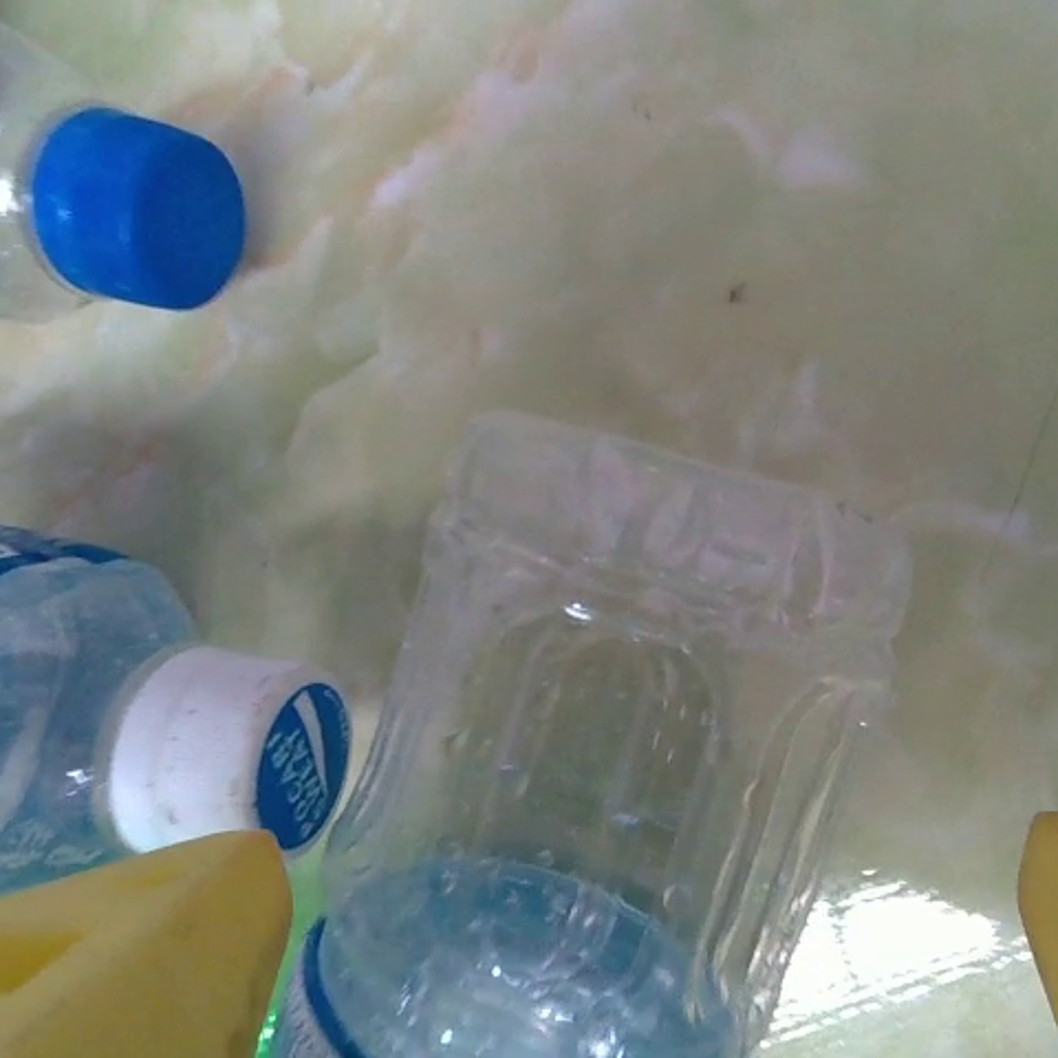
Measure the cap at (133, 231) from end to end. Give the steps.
True size ≈ 2.8 cm
Opposite edges: (120, 297), (155, 122)
Size in the image = √((155 − 120)² + (297 − 122)²) = 178 px
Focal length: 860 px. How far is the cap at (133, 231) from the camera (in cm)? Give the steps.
Distance from the camera = focal length × true size ÷ size in the image = 860 × 2.8 ÷ 178 = 13.5 cm
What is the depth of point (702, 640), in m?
0.14
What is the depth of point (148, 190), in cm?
13.4
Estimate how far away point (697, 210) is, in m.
0.15
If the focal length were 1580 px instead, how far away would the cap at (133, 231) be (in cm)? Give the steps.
Distance from the camera = focal length × true size ÷ size in the image = 1580 × 2.8 ÷ 178 = 24.9 cm
